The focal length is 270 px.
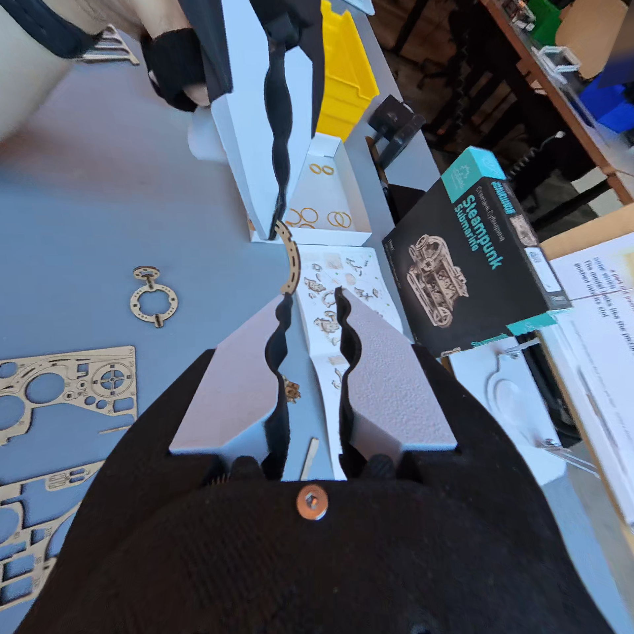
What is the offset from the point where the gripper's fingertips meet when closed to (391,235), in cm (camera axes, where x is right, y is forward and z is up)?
(11.5, 25.4, 11.2)

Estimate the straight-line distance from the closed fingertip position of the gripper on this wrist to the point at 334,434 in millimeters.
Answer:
191

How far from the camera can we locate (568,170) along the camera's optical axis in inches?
50.85

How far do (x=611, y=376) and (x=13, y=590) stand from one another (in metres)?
0.49

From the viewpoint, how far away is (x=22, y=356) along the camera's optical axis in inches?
8.58

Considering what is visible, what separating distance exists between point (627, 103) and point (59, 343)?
2.17 m

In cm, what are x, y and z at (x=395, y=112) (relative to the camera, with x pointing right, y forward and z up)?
(16.0, 54.3, 41.9)

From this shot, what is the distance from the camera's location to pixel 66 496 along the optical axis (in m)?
0.20

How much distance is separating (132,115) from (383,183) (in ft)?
1.27

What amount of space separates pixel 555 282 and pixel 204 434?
310mm

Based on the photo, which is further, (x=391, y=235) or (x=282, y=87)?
(x=391, y=235)

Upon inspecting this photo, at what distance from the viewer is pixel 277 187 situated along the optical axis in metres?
0.14

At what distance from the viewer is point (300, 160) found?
0.15 meters

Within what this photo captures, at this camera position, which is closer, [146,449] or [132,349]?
[146,449]

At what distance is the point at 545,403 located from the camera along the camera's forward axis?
48.5 centimetres

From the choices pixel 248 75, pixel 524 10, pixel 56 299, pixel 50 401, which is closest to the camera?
pixel 248 75

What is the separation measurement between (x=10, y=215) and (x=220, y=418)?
1.118 ft

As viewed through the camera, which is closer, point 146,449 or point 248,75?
point 146,449

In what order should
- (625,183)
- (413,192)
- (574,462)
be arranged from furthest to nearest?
(625,183) > (413,192) > (574,462)

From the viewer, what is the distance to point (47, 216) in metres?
0.26

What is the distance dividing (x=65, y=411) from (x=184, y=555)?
25.4 cm

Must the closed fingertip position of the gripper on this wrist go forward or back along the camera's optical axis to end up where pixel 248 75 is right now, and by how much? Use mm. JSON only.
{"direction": "back", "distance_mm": 35}

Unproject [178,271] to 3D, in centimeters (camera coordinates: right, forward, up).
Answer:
(-15.1, 29.0, 4.9)

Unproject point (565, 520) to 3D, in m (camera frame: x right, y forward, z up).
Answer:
(0.342, 0.366, -0.280)

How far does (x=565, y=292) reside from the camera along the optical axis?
0.24 metres

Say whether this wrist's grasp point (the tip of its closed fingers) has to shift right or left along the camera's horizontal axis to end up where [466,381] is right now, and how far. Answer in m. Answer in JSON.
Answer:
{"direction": "right", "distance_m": 0.218}

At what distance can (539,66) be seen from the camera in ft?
4.14
